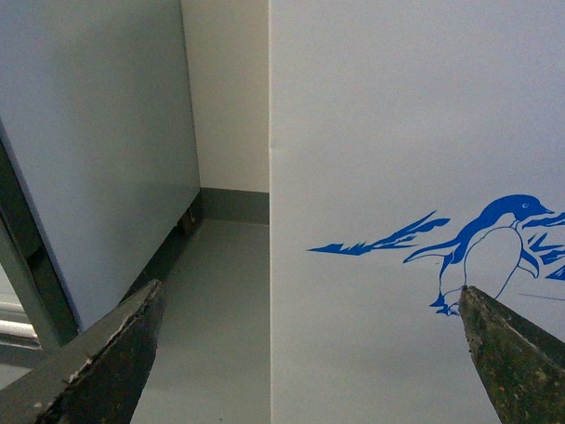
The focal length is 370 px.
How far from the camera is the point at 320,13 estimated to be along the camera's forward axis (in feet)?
0.745

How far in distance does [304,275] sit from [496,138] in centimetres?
19.2

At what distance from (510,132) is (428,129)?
0.175 feet

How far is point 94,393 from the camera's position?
0.220 feet

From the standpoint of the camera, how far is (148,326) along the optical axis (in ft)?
0.286

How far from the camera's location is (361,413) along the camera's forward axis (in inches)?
17.29

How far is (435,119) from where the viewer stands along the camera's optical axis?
251 millimetres

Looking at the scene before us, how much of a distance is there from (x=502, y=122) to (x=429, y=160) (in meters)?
0.050

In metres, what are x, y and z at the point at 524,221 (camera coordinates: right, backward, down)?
(0.186, -0.284, 0.008)

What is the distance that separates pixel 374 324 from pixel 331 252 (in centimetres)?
9.8

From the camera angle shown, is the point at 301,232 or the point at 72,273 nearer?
the point at 301,232

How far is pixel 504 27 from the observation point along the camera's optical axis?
0.219 metres

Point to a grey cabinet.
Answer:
[85,149]

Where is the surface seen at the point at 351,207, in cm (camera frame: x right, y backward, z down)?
(5.6, -30.0, -0.3)

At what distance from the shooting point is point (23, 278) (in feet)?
1.559

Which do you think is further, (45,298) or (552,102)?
(45,298)

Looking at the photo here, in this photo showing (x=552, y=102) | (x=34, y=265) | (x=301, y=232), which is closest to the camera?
(x=552, y=102)

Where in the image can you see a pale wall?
(225, 83)

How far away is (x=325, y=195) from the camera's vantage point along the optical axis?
298 millimetres
